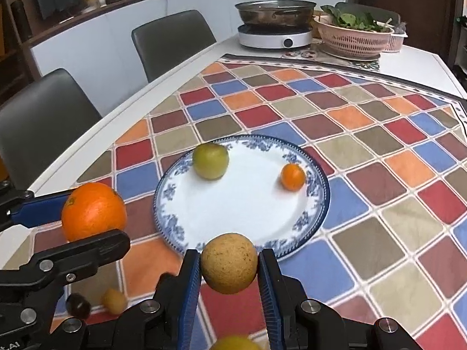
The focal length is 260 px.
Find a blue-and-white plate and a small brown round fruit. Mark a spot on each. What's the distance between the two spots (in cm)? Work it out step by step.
Blue-and-white plate: pixel (250, 203), depth ≈ 31.8 cm
Small brown round fruit: pixel (228, 257), depth ≈ 10.8 cm
Offset in the image plane ≈ 2.7 cm
Depth offset = 31.8 - 10.8 = 21.0 cm
Distance = √(offset in the image plane² + depth offset²) = √(2.7² + 21.0²) = 21.2 cm
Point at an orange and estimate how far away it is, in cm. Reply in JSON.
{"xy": [93, 209], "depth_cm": 12.3}
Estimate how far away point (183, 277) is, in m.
0.093
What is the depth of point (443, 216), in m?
0.259
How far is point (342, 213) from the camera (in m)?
0.290
